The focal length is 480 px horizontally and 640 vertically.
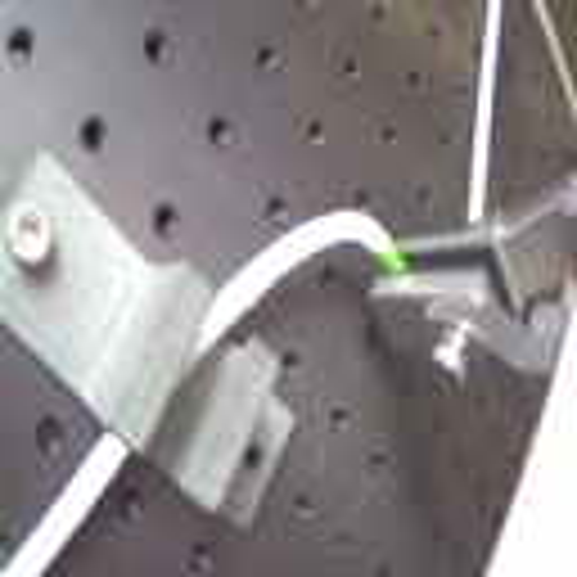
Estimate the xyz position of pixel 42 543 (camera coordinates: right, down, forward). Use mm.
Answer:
(-54, 41, 87)

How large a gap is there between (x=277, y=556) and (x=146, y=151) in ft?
0.310

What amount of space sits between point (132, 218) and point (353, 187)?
0.241ft

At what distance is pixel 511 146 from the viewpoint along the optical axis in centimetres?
22.2

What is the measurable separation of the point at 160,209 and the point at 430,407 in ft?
0.384

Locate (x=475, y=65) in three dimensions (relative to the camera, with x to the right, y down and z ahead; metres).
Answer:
(0.085, -0.080, 0.201)

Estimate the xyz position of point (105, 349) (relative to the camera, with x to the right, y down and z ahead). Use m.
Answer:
(-0.042, 0.010, 0.101)

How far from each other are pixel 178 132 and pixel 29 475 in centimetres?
7.2

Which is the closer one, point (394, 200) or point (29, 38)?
point (29, 38)

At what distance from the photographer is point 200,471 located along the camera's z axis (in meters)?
0.090

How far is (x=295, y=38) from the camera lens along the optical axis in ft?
0.453

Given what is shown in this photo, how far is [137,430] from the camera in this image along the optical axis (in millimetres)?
82

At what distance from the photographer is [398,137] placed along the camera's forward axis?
0.545 ft

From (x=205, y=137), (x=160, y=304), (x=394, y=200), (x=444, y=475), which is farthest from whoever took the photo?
(x=444, y=475)

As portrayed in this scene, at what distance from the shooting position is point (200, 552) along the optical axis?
0.125 metres

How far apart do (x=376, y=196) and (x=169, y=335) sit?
0.308 feet

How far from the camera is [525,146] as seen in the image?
0.763ft

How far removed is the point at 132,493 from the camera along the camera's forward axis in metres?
0.114

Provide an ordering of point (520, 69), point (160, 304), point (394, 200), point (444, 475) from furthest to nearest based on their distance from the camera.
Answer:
point (520, 69) → point (444, 475) → point (394, 200) → point (160, 304)

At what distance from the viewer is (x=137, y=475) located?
0.358 ft

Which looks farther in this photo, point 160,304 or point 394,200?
point 394,200

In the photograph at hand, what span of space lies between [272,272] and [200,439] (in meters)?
0.037

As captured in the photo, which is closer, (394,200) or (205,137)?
(205,137)
